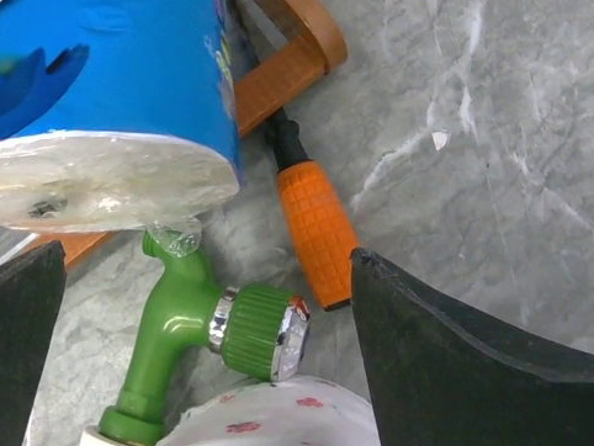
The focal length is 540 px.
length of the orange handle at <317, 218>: 0.06 meters.
